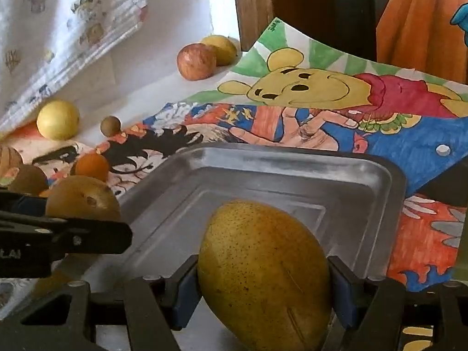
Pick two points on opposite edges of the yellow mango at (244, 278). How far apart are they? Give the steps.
Real size ≈ 4.8 cm
Edge pixels: (198, 280), (331, 275)
Size in pixels = sqrt((331 - 198)^2 + (280 - 275)^2) = 133 px
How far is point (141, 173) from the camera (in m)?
0.310
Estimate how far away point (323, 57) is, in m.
0.514
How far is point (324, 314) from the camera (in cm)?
11.5
